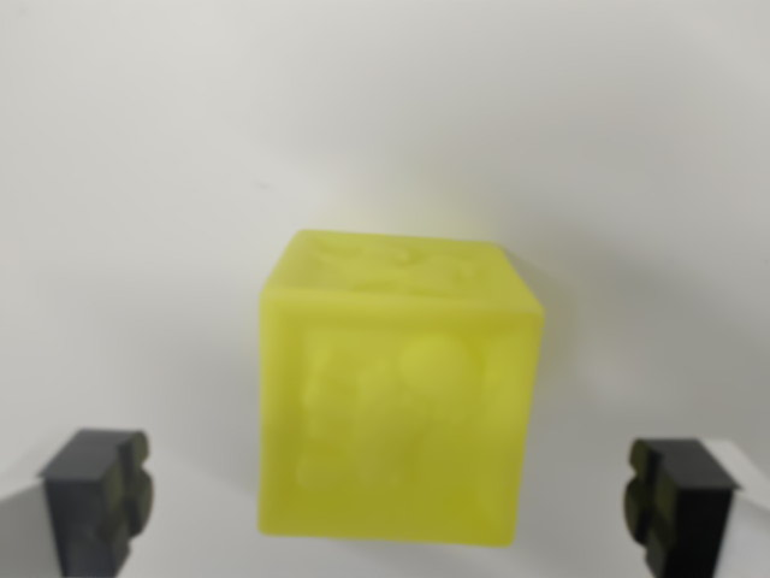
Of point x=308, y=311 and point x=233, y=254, point x=233, y=254 is lower.
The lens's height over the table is 16.1 cm.
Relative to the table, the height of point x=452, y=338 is 4.9 cm.
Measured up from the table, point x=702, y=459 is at 7.4 cm.
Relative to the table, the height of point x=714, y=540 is 8.4 cm.
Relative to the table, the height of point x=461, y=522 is 5.2 cm.
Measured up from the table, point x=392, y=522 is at 5.1 cm.
